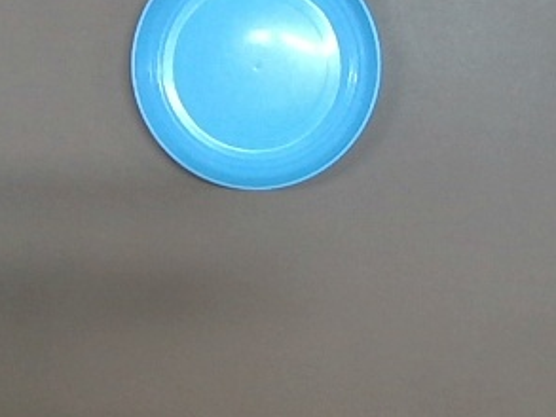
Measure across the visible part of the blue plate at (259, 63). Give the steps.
Actual size ≈ 19.7 cm
Opposite edges: (131, 64), (380, 64)
Apparent size = 380 − 131 = 249 px
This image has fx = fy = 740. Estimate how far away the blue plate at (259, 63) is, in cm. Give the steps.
Distance = focal length × actual size / apparent size = 740 × 19.7 / 249 = 58.5 cm
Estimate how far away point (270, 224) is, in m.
0.620
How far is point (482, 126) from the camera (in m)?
0.606
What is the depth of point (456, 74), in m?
0.601
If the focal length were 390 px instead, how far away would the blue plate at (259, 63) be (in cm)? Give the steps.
Distance = focal length × actual size / apparent size = 390 × 19.7 / 249 = 30.9 cm
